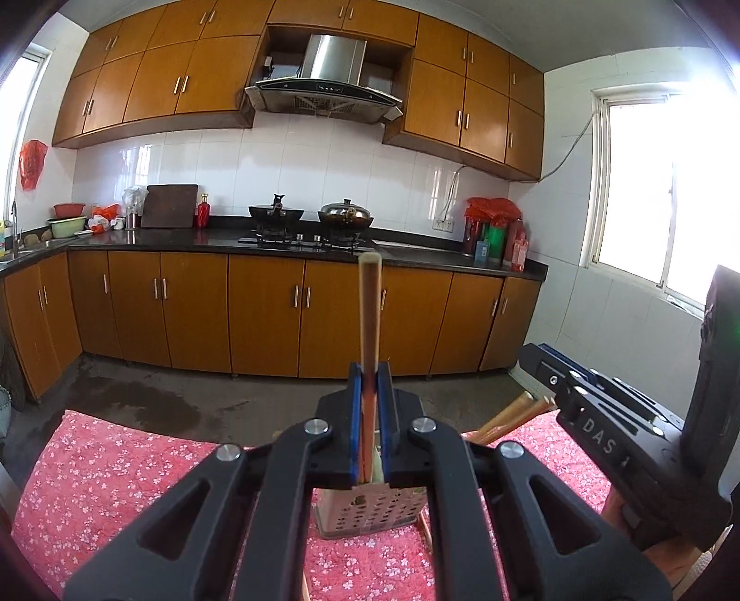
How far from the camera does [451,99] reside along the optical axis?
139.4cm

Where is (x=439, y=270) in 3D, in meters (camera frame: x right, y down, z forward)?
(0.390, -0.174, 1.532)

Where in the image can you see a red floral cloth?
(116, 472)

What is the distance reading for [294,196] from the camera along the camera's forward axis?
1.762 meters

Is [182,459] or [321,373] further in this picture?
[321,373]

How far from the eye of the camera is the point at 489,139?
1.537 m

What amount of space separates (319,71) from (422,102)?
0.642m

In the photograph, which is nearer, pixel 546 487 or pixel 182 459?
pixel 546 487

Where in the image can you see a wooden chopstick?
[369,315]

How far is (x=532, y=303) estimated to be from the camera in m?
1.784

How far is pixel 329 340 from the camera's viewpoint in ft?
4.990

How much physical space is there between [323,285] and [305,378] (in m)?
0.609

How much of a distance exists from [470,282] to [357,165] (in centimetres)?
107.5

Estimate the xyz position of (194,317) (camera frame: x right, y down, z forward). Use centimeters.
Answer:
(-91.0, 7.9, 129.5)

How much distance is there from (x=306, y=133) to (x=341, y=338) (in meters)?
1.358

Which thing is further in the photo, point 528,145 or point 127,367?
point 528,145

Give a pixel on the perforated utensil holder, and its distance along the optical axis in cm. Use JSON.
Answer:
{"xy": [370, 513], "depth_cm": 25.5}

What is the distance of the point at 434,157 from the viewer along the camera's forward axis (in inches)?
74.08

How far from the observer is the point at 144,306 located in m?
1.195

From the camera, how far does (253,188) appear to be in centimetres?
167.6
